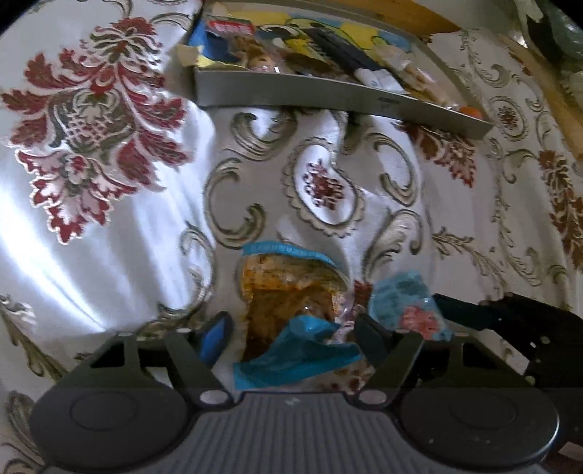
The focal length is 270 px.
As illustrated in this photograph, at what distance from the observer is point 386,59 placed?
22.0cm

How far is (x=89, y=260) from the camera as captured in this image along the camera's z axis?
0.117m

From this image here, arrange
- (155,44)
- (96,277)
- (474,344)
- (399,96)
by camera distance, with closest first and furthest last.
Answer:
(474,344) < (96,277) < (155,44) < (399,96)

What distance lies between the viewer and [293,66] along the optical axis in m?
0.219

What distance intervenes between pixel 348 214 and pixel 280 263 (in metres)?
0.064

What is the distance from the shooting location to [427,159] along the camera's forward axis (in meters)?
0.241

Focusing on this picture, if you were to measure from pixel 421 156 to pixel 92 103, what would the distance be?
0.954ft

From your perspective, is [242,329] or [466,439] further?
[242,329]

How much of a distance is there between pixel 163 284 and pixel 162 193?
6.2cm

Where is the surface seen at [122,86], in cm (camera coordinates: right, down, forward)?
(-12.3, -11.9, 13.7)

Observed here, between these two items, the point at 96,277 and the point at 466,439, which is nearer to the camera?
the point at 466,439

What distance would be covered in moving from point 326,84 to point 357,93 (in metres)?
0.031

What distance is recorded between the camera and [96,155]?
0.415 ft

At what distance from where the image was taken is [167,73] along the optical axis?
16.2cm

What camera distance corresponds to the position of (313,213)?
0.604 ft

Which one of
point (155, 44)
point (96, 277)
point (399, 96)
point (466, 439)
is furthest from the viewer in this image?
point (399, 96)

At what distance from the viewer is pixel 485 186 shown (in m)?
0.264

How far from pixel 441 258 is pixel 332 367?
161 millimetres

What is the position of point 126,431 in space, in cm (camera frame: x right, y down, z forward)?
(-3.7, 3.9, 4.1)

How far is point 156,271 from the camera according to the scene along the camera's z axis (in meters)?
0.143

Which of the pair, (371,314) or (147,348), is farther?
(371,314)

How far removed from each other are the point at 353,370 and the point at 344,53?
301 mm

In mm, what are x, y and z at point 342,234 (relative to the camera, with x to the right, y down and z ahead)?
(34, -13, 187)
